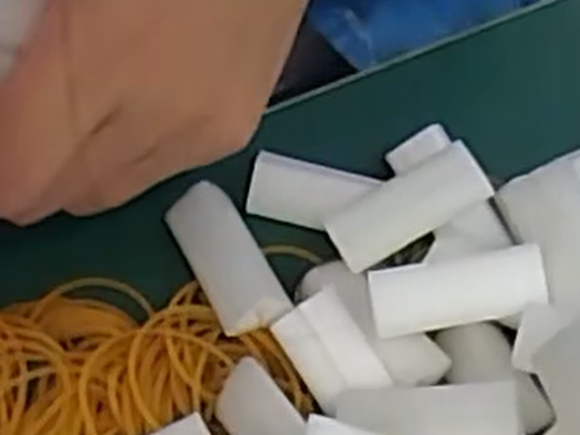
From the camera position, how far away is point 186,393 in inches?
11.89

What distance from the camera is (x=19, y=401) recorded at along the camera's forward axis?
0.972ft

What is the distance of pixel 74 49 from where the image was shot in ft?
0.766

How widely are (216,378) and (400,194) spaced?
0.244ft

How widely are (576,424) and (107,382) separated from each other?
125 millimetres

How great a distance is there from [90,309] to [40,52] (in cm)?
10.0

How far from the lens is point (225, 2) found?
256mm

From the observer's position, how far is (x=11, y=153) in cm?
23.2

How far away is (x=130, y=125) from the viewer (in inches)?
9.55

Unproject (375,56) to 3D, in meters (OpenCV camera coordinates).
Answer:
(0.033, -0.062, 0.428)

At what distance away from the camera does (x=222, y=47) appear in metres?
0.258

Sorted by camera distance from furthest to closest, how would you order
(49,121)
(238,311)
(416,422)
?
(238,311), (416,422), (49,121)

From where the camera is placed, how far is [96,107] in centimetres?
23.5

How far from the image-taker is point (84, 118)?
23.5 centimetres

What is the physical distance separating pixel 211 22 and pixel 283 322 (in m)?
0.091

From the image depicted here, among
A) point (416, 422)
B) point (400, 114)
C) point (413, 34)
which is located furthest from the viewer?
point (413, 34)

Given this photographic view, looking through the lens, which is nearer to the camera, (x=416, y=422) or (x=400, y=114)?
(x=416, y=422)

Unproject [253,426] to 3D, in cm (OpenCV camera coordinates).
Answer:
(-0.9, 5.5, 28.2)

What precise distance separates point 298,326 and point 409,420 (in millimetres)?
43

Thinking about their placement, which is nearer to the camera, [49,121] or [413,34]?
[49,121]

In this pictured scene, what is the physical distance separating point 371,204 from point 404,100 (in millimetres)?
44

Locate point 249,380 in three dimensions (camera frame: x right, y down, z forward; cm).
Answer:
(-1.1, 4.3, 28.7)

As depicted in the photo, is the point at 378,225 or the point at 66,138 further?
the point at 378,225
